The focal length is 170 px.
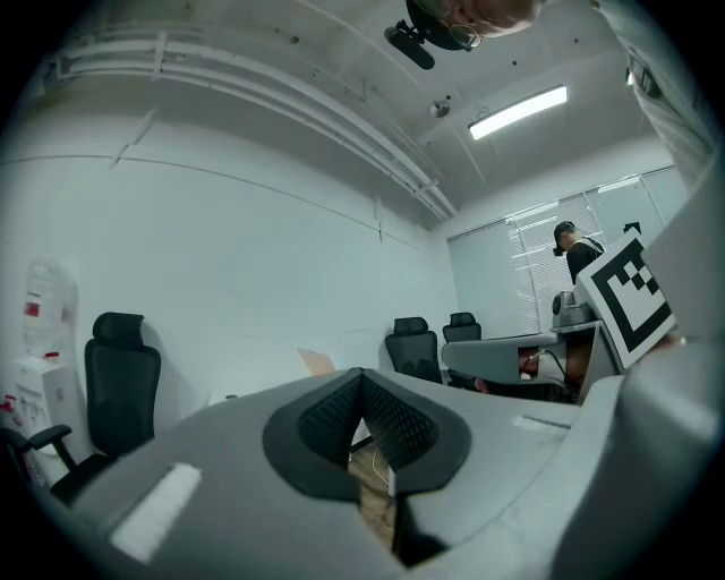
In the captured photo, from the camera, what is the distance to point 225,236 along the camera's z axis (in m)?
0.895

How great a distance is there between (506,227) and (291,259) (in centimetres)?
282.2

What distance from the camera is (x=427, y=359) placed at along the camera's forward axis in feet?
4.668

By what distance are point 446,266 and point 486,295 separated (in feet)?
2.522

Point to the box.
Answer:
[318,361]

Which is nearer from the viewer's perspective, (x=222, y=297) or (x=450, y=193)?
(x=222, y=297)

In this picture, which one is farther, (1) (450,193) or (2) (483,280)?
(1) (450,193)

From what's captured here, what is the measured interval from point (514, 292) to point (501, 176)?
187.7 centimetres

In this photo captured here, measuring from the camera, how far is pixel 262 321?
3.125 ft

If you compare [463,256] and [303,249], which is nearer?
[303,249]

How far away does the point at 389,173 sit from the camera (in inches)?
69.32

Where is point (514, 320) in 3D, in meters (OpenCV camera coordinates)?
(2.057, 0.462, 1.808)

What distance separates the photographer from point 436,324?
2.353 meters

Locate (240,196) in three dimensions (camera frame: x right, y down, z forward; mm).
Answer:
(-860, -639, 993)

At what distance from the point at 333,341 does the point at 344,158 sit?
217.5 cm

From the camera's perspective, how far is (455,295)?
97.47 inches

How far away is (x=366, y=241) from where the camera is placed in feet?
5.764

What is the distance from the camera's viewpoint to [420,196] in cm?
214.9
